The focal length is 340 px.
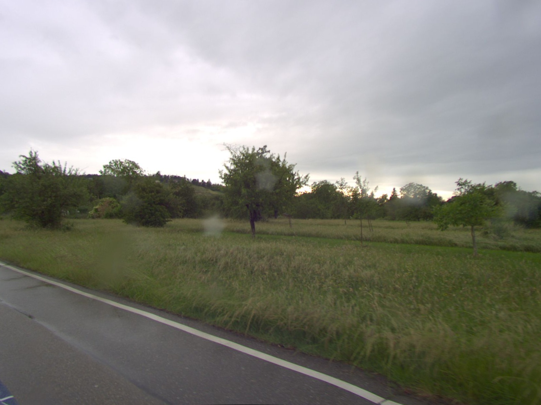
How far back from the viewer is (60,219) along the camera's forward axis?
23.4 metres

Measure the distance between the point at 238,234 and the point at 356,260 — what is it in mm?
19713

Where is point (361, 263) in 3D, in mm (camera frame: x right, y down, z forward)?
(2566, 1675, 9732)

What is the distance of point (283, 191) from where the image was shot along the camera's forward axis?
2114 cm

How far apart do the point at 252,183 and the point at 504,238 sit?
15361 millimetres

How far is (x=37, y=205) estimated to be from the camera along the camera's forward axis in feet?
70.3

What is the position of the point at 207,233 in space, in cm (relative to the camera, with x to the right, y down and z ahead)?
(-564, 266, 2969)

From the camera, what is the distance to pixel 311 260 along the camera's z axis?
1004 cm

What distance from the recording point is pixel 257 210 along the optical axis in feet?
70.7

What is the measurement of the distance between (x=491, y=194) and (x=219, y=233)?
28466 millimetres

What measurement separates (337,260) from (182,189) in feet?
206

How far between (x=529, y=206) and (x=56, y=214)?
45.4 metres

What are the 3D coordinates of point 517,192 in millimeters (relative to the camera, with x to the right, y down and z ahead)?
(24703, -952, 35706)

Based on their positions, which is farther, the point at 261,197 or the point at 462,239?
the point at 462,239

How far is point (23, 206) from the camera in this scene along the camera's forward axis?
68.2ft

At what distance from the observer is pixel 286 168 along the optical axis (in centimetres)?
2105

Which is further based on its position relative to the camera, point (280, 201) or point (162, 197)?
point (162, 197)

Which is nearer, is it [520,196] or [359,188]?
[359,188]

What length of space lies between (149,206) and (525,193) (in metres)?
37.1

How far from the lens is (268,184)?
2125 cm

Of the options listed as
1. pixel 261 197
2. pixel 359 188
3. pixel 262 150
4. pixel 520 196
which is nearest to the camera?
pixel 359 188

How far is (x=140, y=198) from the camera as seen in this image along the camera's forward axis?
2909 cm

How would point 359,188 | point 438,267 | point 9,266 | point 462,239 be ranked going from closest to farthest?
point 438,267 < point 9,266 < point 359,188 < point 462,239
